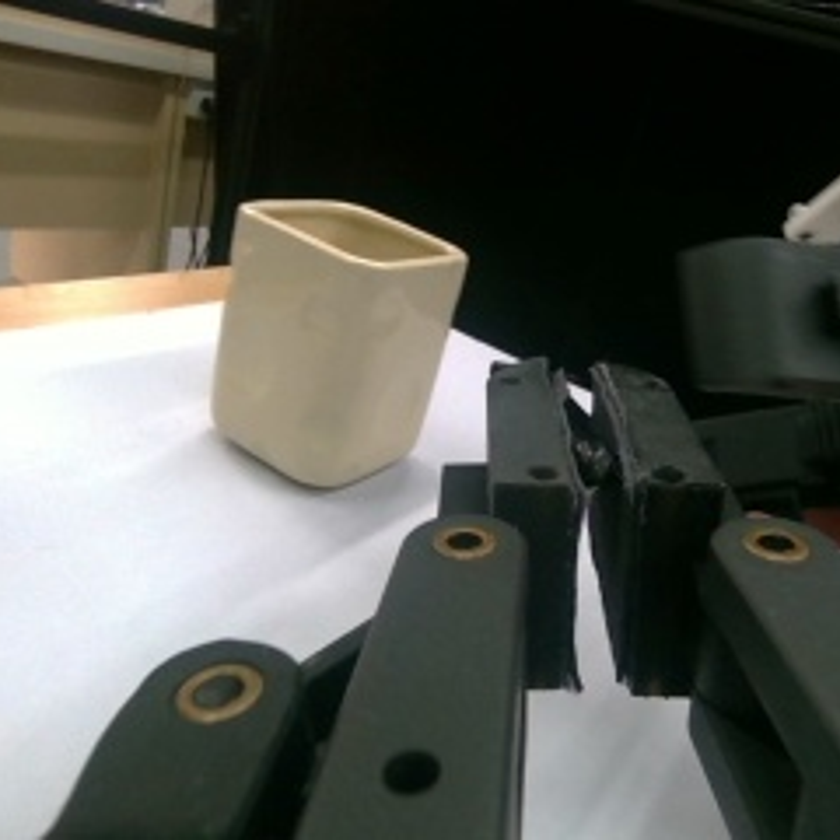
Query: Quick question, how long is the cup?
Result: 13.6 cm
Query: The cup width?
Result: 9.6 cm
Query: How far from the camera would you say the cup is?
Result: 30.5 cm
